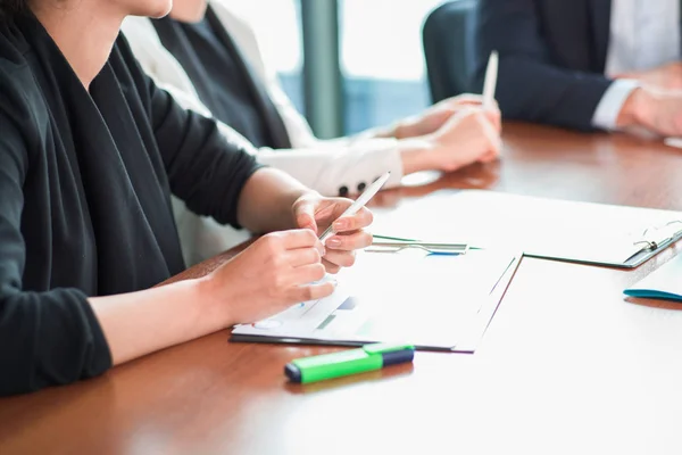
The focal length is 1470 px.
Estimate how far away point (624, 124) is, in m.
2.181
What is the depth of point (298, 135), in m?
2.259
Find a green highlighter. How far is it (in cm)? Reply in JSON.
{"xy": [348, 362], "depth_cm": 125.2}
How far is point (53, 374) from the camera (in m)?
1.228
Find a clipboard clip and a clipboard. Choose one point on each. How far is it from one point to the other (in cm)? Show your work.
Clipboard clip: pixel (415, 243), depth: about 156.3 cm
Clipboard: pixel (400, 303), depth: about 139.1 cm
Gap across the image: about 5.9 cm
Depth gap = 156.3 - 139.1 = 17.2 cm
Distance = sqrt(gap across the image^2 + depth gap^2) = sqrt(5.9^2 + 17.2^2) = 18.2 cm
